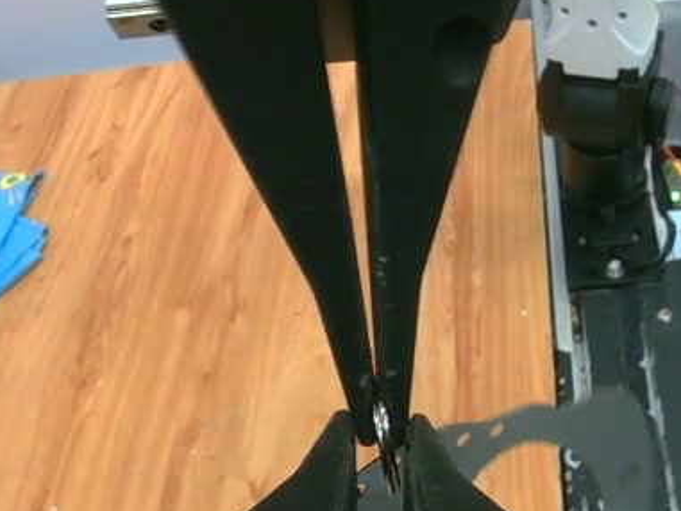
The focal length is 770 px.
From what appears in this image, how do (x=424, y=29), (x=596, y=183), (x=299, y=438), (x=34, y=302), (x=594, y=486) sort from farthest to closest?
(x=34, y=302)
(x=596, y=183)
(x=299, y=438)
(x=594, y=486)
(x=424, y=29)

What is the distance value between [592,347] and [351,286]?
45.3cm

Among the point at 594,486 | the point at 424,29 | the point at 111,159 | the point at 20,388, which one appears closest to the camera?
the point at 424,29

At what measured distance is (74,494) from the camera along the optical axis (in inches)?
21.71

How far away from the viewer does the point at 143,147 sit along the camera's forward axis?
0.798 m

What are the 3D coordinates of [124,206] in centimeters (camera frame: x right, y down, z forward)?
(-20.1, -4.4, 74.3)

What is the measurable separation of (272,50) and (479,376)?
18.49 inches

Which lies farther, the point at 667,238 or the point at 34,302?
the point at 34,302

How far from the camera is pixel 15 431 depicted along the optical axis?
599mm

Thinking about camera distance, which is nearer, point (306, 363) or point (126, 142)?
point (306, 363)

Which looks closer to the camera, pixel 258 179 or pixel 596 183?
pixel 258 179

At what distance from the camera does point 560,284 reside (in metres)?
0.575

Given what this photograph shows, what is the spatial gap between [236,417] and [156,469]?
6.7cm

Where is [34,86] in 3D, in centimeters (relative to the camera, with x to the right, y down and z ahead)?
(-34.6, -19.0, 91.6)

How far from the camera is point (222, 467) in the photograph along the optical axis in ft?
1.767

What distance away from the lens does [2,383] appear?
636 mm

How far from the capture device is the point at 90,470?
0.561m

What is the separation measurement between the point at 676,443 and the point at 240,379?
0.312 m

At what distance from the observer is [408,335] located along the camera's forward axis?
0.128 m

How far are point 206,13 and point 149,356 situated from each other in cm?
55.5

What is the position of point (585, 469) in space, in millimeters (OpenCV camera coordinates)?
(157, 137, 477)

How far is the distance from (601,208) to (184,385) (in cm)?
34.8

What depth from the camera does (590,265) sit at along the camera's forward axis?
1.878 ft
